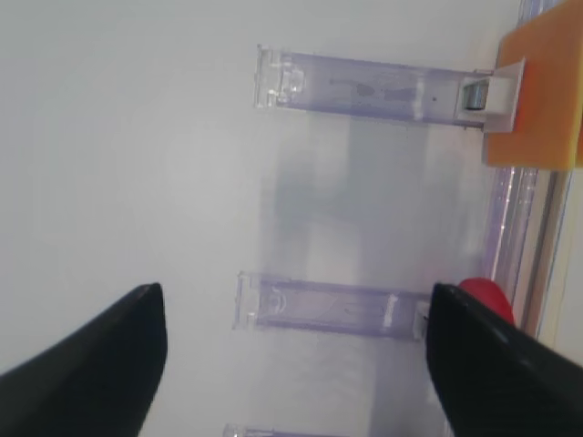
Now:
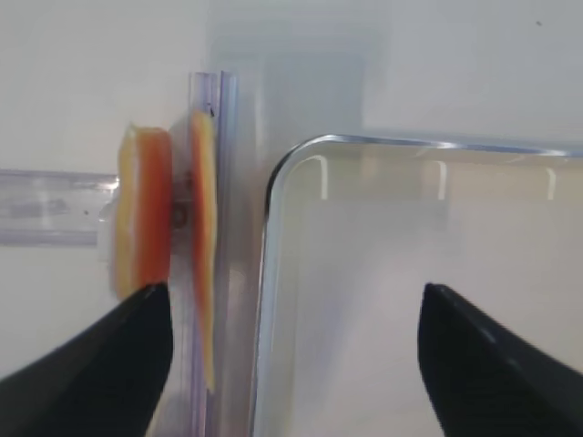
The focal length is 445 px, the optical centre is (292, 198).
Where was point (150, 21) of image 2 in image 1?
out of view
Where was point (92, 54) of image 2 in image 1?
out of view
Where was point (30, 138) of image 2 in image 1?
[405, 44]
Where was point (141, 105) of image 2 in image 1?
[484, 21]
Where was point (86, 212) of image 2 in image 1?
[434, 98]
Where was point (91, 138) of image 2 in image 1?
[445, 45]
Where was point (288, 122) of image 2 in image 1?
out of view
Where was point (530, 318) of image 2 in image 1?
out of view
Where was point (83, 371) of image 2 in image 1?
on the gripper
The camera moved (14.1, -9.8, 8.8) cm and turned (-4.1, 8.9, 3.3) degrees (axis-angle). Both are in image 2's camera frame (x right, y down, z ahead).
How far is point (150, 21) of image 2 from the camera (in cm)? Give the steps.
In image 1: out of view, so can't triangulate
Estimated depth ≈ 20.2 cm
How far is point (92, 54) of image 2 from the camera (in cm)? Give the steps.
In image 1: out of view, so can't triangulate
Estimated depth ≈ 20.1 cm
